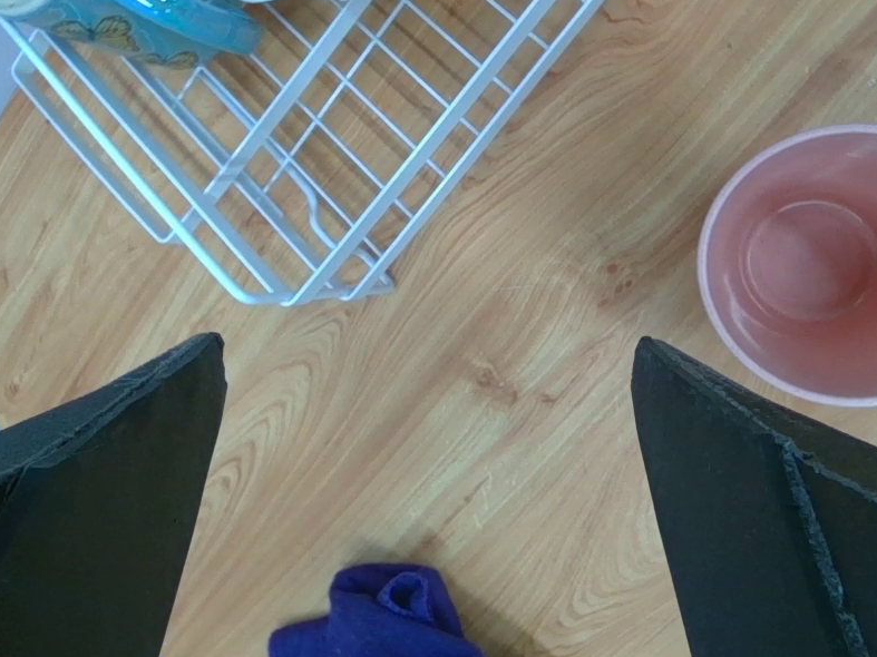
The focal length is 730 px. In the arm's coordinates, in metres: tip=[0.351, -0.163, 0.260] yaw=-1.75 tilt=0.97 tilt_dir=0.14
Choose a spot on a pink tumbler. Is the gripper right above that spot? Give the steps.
Pink tumbler: at (859, 256)
Spot straight below the gripper: (629, 313)
Offset right in the picture ~ 0.104 m
Offset up in the picture ~ 0.029 m
Picture right, in the arm's axes = (cos(yaw), sin(yaw)) = (cos(-1.75), sin(-1.75)) = (-0.178, -0.984)
Picture up, in the arm's axes = (-sin(yaw), cos(yaw)) = (0.984, -0.178)
Move = offset right * picture right + offset up * picture up = 0.104 * (-0.178, -0.984) + 0.029 * (0.984, -0.178) = (0.010, -0.107) m
Goal = tip + move = (0.351, -0.163) + (0.010, -0.107) = (0.361, -0.270) m
Distance to move = sqrt(0.010**2 + (-0.107)**2) = 0.107 m
Lined up (within 0.02 m)? 0.107 >= 0.02, so no
